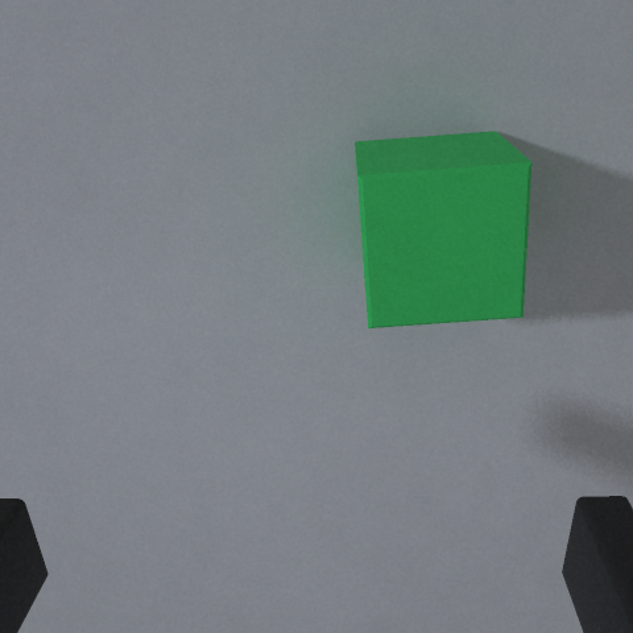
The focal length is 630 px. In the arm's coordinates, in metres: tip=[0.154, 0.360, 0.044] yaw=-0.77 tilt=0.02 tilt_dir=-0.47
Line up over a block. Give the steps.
Block: pixel (443, 228)
Spot straight below the gripper: (320, 293)
Offset right in the picture ≈ 0.032 m
Offset up in the picture ≈ 0.036 m
Picture right, in the arm's axes = (cos(yaw), sin(yaw)) = (cos(-0.77), sin(-0.77)) = (0.718, -0.696)
Picture up, in the arm's axes = (-sin(yaw), cos(yaw)) = (0.696, 0.718)
Move = offset right * picture right + offset up * picture up = 0.032 * (0.718, -0.696) + 0.036 * (0.696, 0.718) = (0.048, 0.004) m
Target = tip + move = (0.154, 0.360) + (0.048, 0.004) = (0.202, 0.364) m
Length of the move = sqrt(0.048^2 + 0.004^2) = 0.048 m
Lined up to begin with (within 0.02 m)? 0.048 >= 0.02, so no
